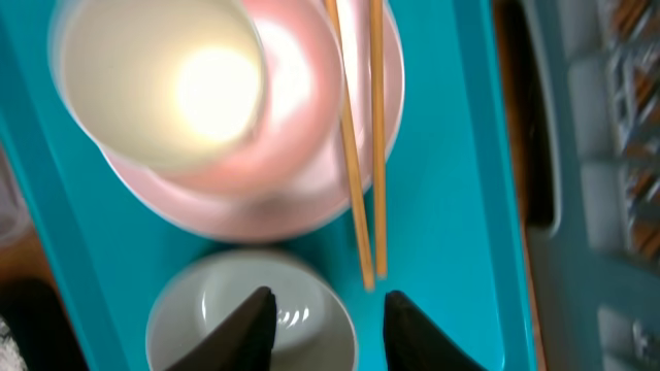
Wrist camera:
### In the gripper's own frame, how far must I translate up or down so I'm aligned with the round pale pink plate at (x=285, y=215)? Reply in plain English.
In the gripper's own frame, the vertical correction needed to align with the round pale pink plate at (x=285, y=215) is 3.8cm down.

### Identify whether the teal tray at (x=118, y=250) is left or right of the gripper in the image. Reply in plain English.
Left, that's it.

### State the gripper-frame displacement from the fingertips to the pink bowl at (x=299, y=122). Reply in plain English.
The move is 1.9cm left, 1.5cm up and 13.8cm forward.

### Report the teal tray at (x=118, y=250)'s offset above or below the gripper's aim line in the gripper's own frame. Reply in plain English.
For the arm to point straight at the teal tray at (x=118, y=250), its up/down shift in the gripper's own frame is 6.7cm down.

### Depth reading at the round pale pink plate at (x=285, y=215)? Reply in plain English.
About 21.3cm.

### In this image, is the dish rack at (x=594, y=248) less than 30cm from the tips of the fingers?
Yes.

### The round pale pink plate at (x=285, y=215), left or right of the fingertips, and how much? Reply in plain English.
Should be 2.8cm left.

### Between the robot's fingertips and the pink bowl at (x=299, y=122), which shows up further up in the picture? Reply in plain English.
In the picture, the pink bowl at (x=299, y=122) appears further up.

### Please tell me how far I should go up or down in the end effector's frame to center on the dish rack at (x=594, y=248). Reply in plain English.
In the gripper frame, the vertical correction needed to align with the dish rack at (x=594, y=248) is 4.0cm down.

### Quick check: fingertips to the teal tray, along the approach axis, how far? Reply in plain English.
The teal tray is 11.3cm ahead.

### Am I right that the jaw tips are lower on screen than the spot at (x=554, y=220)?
Yes.

